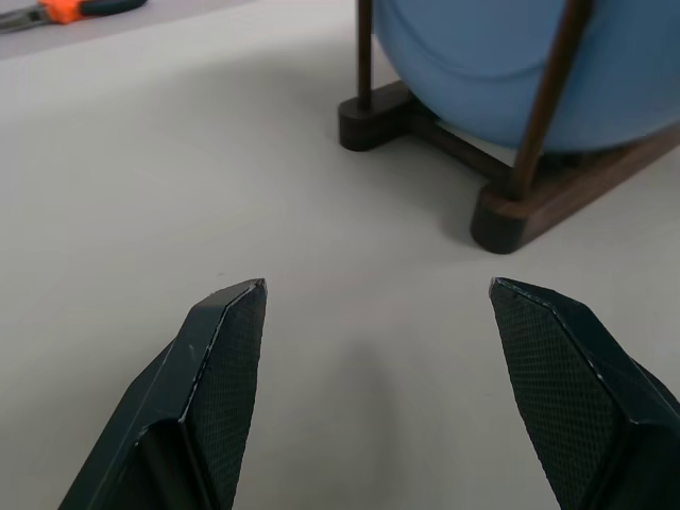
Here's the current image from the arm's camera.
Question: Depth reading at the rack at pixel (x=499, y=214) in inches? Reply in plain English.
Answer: The scene depth at the rack at pixel (x=499, y=214) is 6.4 inches.

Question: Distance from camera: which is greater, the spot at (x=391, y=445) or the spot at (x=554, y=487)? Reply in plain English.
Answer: Seen from the camera, of the spot at (x=391, y=445) and the spot at (x=554, y=487) the further one is the spot at (x=391, y=445).

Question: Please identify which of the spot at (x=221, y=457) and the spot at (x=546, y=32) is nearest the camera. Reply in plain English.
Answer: In this photo, of the spot at (x=221, y=457) and the spot at (x=546, y=32), the one closer to the camera is the spot at (x=221, y=457).

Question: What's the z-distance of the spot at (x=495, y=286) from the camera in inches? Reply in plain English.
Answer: The distance from the camera to the spot at (x=495, y=286) comes out to 4.0 inches.

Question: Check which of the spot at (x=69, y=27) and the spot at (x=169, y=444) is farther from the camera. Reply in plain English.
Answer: Of the spot at (x=69, y=27) and the spot at (x=169, y=444), the one sitting further away is the spot at (x=69, y=27).

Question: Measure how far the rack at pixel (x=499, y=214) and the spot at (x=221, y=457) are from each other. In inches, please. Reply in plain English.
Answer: Measured in 3D, the distance from the rack at pixel (x=499, y=214) to the spot at (x=221, y=457) is 5.3 inches.

